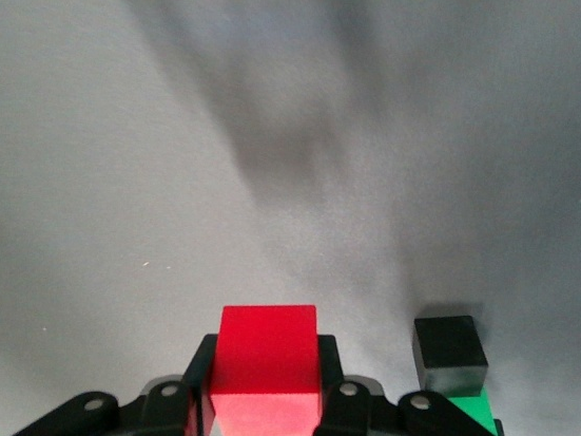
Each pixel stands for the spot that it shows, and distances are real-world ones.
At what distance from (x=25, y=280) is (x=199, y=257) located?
0.11 m

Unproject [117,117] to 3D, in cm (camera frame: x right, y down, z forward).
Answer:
(-7.3, -4.2, 17.1)

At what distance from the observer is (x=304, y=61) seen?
0.512ft

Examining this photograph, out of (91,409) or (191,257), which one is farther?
(191,257)

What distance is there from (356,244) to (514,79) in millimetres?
100

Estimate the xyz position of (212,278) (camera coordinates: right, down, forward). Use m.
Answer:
(-0.044, 0.034, 0.228)

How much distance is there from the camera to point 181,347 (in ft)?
0.88

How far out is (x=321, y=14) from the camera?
0.478ft

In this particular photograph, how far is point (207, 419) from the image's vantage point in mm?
135

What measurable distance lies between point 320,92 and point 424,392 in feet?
0.37

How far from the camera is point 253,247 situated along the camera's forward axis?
0.21m

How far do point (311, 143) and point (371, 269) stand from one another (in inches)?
3.19

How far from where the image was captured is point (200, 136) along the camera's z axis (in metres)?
0.18

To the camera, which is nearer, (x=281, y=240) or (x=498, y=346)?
(x=281, y=240)

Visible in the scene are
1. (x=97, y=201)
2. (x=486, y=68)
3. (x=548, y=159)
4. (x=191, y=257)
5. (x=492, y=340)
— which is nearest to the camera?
(x=486, y=68)

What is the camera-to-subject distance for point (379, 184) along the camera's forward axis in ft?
0.62

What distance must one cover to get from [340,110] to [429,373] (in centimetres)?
15.1

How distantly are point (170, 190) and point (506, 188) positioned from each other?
0.514 feet

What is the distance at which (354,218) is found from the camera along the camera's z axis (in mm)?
200

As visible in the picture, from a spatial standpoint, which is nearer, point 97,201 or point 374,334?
point 97,201

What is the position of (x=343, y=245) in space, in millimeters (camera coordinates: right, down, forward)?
(27, 14, 211)

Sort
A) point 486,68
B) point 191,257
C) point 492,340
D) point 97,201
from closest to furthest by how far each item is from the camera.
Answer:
point 486,68, point 97,201, point 191,257, point 492,340

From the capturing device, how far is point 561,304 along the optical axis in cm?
23.0
